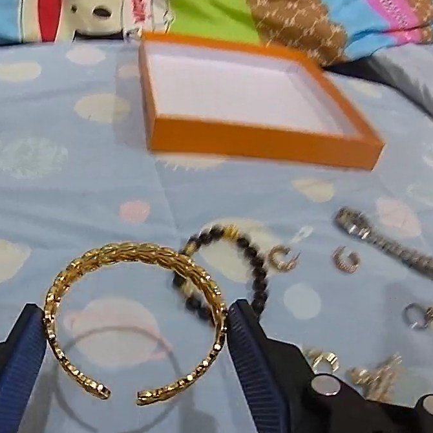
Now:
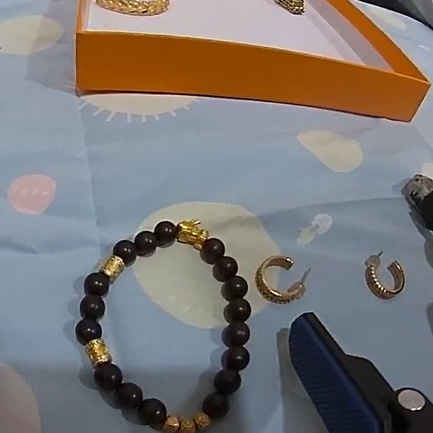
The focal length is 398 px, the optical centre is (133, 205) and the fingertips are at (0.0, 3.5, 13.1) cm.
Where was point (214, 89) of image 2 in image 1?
[240, 152]
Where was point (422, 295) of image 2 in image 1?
[371, 272]
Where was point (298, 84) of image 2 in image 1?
[293, 148]
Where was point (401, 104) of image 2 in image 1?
[363, 159]
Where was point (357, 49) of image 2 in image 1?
[336, 120]
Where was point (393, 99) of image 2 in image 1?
[357, 156]
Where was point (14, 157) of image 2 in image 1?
[117, 189]
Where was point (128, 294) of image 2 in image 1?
[198, 264]
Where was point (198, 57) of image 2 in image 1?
[231, 133]
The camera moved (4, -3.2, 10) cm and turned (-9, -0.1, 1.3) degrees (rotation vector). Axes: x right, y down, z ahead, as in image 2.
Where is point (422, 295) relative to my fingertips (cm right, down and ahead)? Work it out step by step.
In image 1: (371, 272)
Lens distortion: large, but it mostly cancels out here
With the camera's turn undone = (371, 272) rotated by (9, 0.1, -1.3) degrees = (370, 204)
Disparity in y = 204 − 295 = -91 px
Pixels from centre = 204 − 205 = -1 px
Depth = (focal length × move down − pixels from centre × move ahead) / disparity = (398 × (-3.2) − (-1) × 10) / (-91) = (-1273.6 − (-10)) / (-91) = -1263.6 / (-91) = 13.9 cm
Right of the camera ≈ 12.8 cm
Down from the camera ≈ 4.0 cm
Offset = (right, down, depth) − fingertips = (12.8, 4.0, 13.9) − (0.0, 3.5, 13.1) = (12.8, 0.5, 0.8) cm
Between the fingers? no
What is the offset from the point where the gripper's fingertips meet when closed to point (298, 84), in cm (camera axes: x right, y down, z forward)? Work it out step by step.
In image 1: (293, 148)
Lens distortion: too large to triangulate
Estimated depth ≈ 18.6 cm
Right of the camera ≈ 8.5 cm
Down from the camera ≈ -6.2 cm
Offset = (right, down, depth) − fingertips = (8.5, -6.2, 18.6) − (0.0, 3.5, 13.1) = (8.5, -9.7, 5.5) cm
Between the fingers? no
